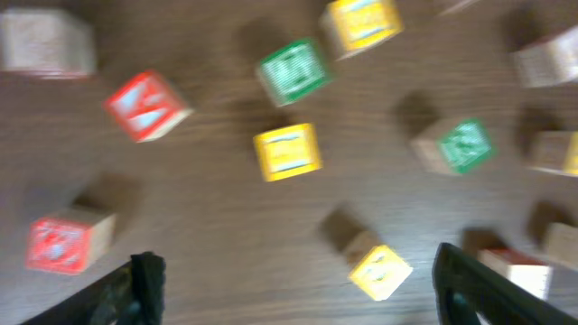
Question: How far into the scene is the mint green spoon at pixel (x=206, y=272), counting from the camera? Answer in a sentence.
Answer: This image doesn't seem to have a mint green spoon in it.

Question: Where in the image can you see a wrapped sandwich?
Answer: The camera can't see the wrapped sandwich from here.

Question: Depth estimate for the small yellow block at pixel (x=381, y=269), please. Answer in a sentence.
Answer: It's 201 mm away.

Question: camera to the spot at (x=512, y=249) distance pls
Tell me briefly.
Answer: About 242 mm.

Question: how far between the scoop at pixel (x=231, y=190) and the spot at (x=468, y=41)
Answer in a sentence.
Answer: I don't see a scoop.

Question: What's the spatial distance between the spot at (x=408, y=54) and the spot at (x=51, y=225)? Tell me briefly.
Answer: About 262 mm apart.

